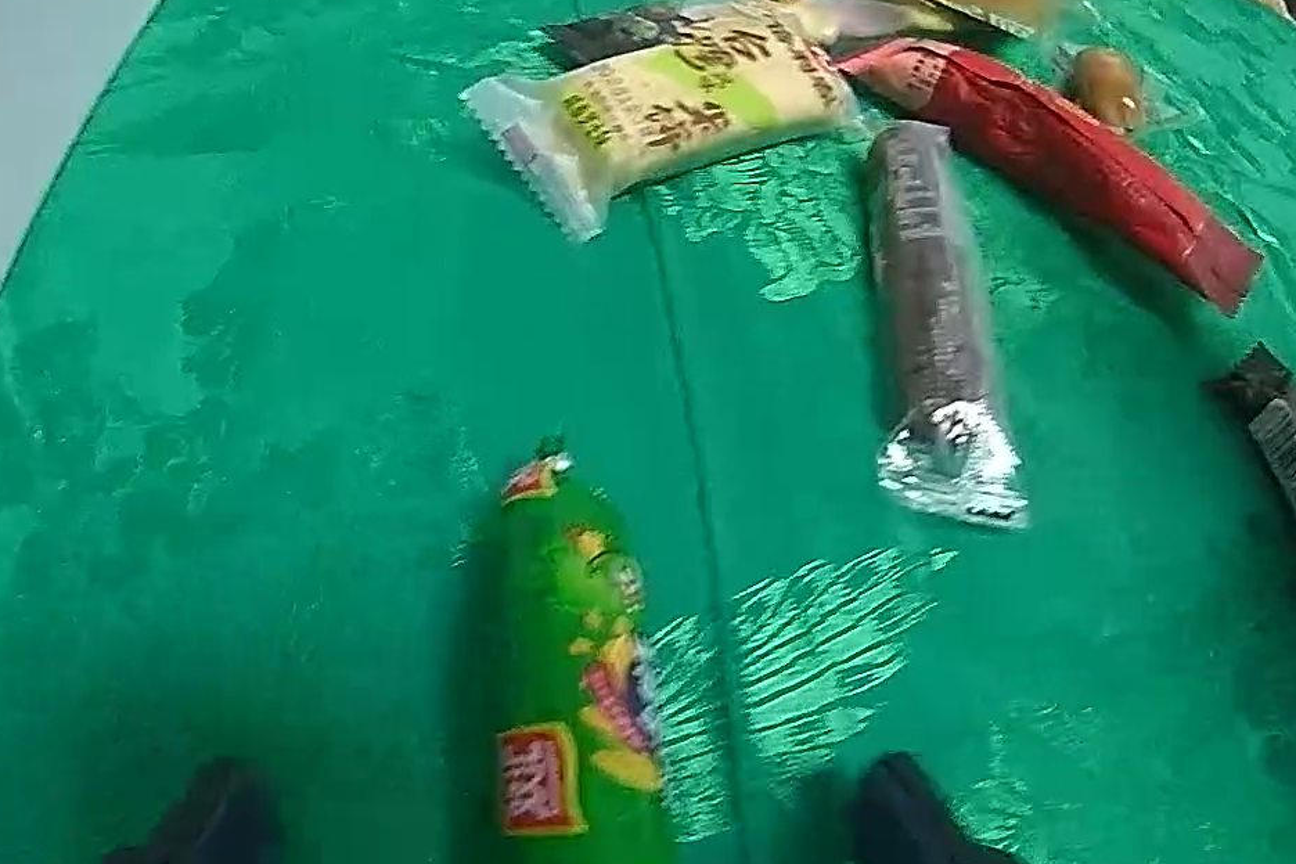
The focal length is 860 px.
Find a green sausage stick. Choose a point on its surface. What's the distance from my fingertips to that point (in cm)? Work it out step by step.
Where the fingertips would meet: at (554, 759), depth: about 13.1 cm
Green sausage stick: at (587, 799), depth: about 10.2 cm
Ahead = object depth - fingertip depth = 10.2 - 13.1 = -2.9 cm
Right of the fingertips: about 0.4 cm
Down from the fingertips: about -0.2 cm
Distance = sqrt(ahead^2 + right^2 + down^2) = sqrt((-2.9)^2 + 0.4^2 + (-0.2)^2) = 2.9 cm
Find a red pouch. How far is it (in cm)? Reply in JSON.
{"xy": [1071, 150], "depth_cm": 18.7}
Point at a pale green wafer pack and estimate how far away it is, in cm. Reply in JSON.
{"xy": [665, 122], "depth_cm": 17.5}
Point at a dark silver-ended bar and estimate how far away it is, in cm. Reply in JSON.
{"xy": [931, 274], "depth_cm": 16.5}
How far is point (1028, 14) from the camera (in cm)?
22.8
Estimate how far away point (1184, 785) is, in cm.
12.6
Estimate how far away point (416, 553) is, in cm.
14.1
